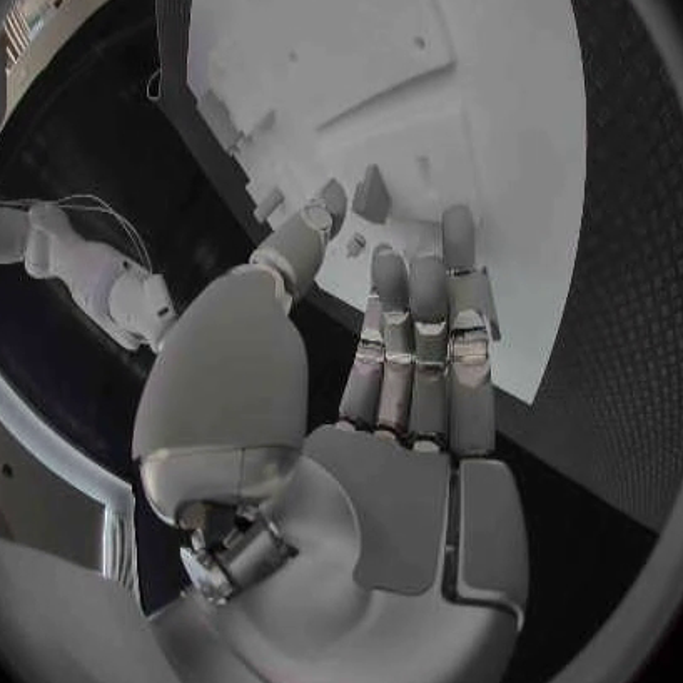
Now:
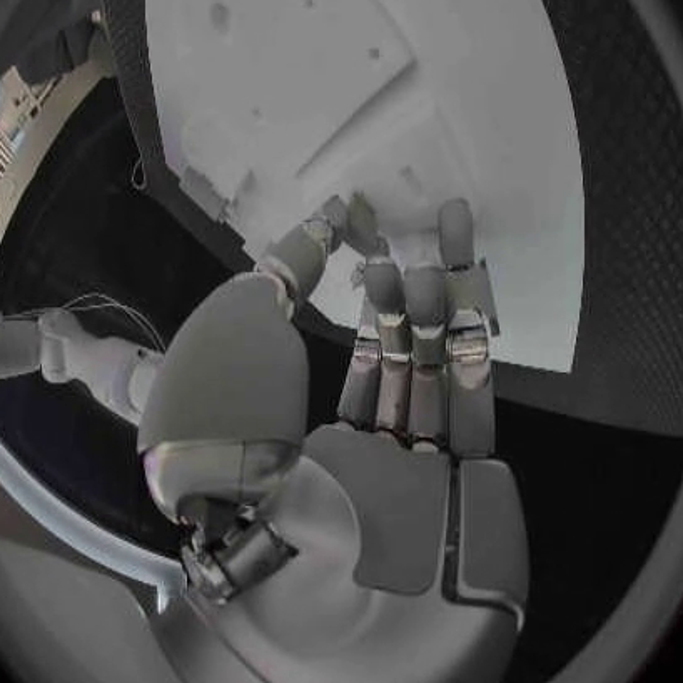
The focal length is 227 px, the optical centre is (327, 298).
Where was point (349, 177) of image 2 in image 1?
[369, 148]
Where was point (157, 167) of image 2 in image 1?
[176, 84]
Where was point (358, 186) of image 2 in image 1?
[375, 159]
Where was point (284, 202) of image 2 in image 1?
[299, 152]
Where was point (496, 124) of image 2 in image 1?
[516, 148]
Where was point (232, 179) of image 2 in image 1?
[252, 115]
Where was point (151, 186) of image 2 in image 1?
[164, 100]
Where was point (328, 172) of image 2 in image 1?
[348, 136]
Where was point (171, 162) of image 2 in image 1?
[192, 82]
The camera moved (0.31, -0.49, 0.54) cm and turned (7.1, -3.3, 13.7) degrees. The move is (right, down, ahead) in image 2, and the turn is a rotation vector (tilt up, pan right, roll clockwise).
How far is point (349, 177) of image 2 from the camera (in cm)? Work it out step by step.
Same point in image 1: (369, 148)
Lens distortion: too large to triangulate
Depth by eye: about 12.8 cm
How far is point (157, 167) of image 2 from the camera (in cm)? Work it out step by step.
Same point in image 1: (176, 84)
Lens distortion: too large to triangulate
Depth by eye: about 33.0 cm
